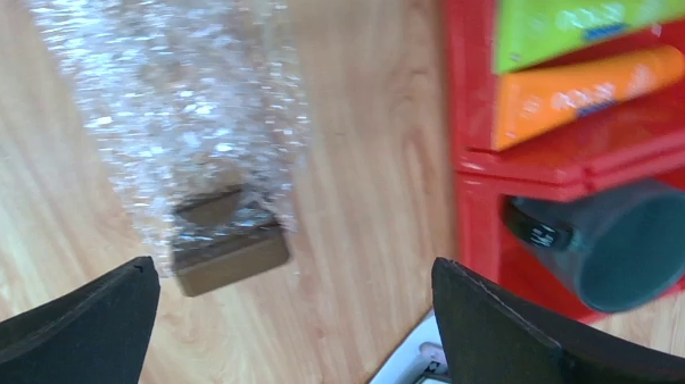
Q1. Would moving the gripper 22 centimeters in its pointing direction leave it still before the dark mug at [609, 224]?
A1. No

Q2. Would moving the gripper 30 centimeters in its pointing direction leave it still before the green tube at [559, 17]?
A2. No

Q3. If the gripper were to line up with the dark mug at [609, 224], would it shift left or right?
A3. right

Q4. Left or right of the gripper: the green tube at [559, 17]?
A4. right

